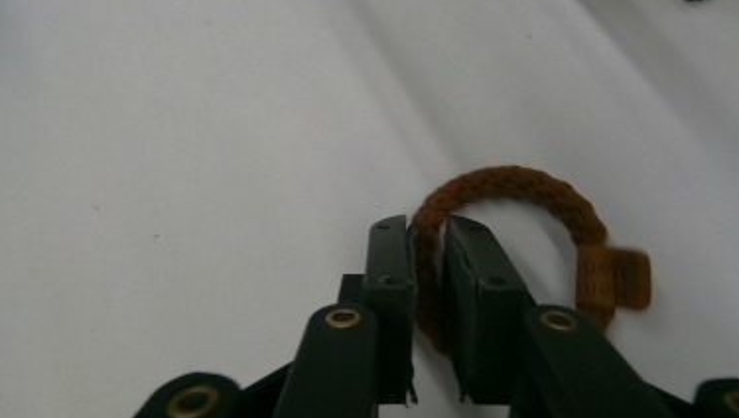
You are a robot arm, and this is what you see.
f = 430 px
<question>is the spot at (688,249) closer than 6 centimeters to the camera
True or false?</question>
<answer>false</answer>
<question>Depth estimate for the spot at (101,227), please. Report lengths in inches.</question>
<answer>I'd estimate 5.0 inches.</answer>
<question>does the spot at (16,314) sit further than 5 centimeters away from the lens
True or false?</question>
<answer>true</answer>
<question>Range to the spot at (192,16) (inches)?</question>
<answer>Around 5.8 inches.</answer>
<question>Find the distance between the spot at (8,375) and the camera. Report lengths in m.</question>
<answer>About 0.118 meters.</answer>
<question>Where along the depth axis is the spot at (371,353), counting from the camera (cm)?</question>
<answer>5.9 centimeters from the camera.</answer>
